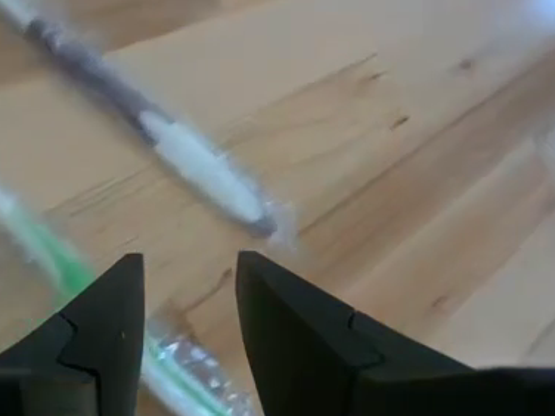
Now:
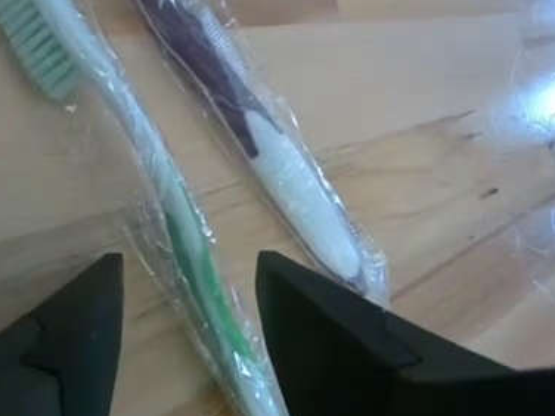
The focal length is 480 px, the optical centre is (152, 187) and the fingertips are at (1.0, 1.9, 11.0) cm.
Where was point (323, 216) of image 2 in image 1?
[222, 179]
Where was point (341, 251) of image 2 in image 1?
[246, 204]
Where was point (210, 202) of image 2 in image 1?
[124, 187]
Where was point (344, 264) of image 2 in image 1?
[250, 213]
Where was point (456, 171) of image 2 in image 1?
[363, 110]
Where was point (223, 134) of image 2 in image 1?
[126, 132]
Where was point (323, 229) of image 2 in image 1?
[225, 191]
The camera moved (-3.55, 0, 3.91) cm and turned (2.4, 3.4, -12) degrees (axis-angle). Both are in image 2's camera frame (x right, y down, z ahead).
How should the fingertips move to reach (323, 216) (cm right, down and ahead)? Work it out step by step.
Same point in image 1: (222, 179)
Lens distortion: small
Corrected for the turn = (222, 179) rotated by (-2.4, -3.4, 12) degrees = (191, 211)
Disparity in x = 191 - 323 = -132 px
Pixels from centre = 191 - 152 = 39 px
Depth = (focal length × move right - pixels from centre × move ahead) / disparity = (480 × (-3.55) - 39 × 3.91) / (-132) = (-1704 - 152.49) / (-132) = -1856.49 / (-132) = 14.1 cm
Right of the camera = (x - centre x) × depth / focal length = (323 - 152) × 14.1 / 480 = 5.0 cm
Down from the camera = (y - centre y) × depth / focal length = (216 - 187) × 14.1 / 480 = 0.9 cm
From the fingertips = (right, down, depth) - fingertips = (5.0, 0.9, 14.1) - (1.0, 1.9, 11.0) = (4.0, -1.0, 3.1) cm
If I closed now, would that point be between the fingertips? no
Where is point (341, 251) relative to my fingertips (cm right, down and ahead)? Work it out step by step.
Same point in image 1: (246, 204)
Lens distortion: small
Corrected for the turn = (246, 204) rotated by (-2.4, -3.4, 12) degrees = (210, 240)
Disparity in x = 210 - 341 = -131 px
Pixels from centre = 210 - 152 = 58 px
Depth = (focal length × move right - pixels from centre × move ahead) / disparity = (480 × (-3.55) - 58 × 3.91) / (-131) = (-1704 - 226.78) / (-131) = -1930.78 / (-131) = 14.7 cm
Right of the camera = (x - centre x) × depth / focal length = (341 - 152) × 14.7 / 480 = 5.8 cm
Down from the camera = (y - centre y) × depth / focal length = (251 - 187) × 14.7 / 480 = 2.0 cm
From the fingertips = (right, down, depth) - fingertips = (5.8, 2.0, 14.7) - (1.0, 1.9, 11.0) = (4.8, 0.1, 3.7) cm
If I closed now, would that point be between the fingertips? no
